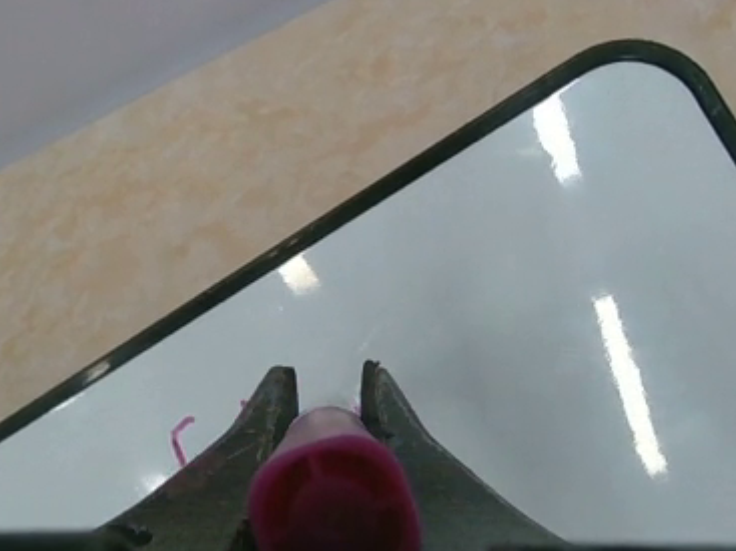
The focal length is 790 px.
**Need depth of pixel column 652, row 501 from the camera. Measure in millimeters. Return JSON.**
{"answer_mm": 213}

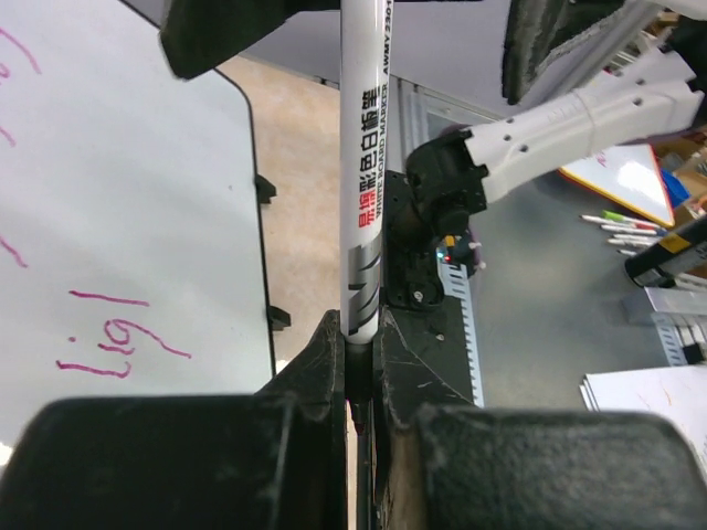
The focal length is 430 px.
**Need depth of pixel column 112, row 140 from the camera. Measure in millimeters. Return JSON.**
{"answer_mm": 324}

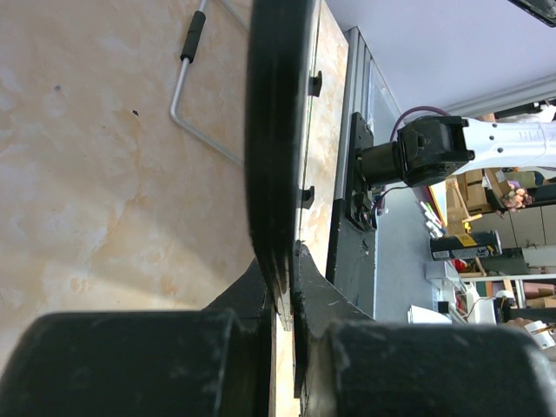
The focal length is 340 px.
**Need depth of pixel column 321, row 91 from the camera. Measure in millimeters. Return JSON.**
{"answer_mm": 486}

